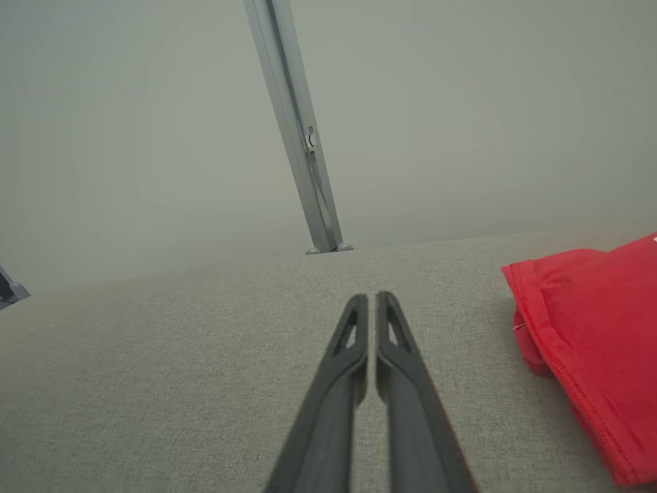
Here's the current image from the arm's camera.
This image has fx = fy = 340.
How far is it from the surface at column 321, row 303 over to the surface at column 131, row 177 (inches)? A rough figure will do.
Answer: Approximately 27 inches.
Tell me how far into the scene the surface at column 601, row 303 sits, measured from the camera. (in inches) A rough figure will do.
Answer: Approximately 8 inches.
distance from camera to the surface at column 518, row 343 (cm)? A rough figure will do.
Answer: Approximately 25 centimeters.
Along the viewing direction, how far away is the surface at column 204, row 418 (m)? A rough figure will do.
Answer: Approximately 0.26 meters.
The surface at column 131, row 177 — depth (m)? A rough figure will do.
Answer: Approximately 0.84 meters.
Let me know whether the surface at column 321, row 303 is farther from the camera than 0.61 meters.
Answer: No.
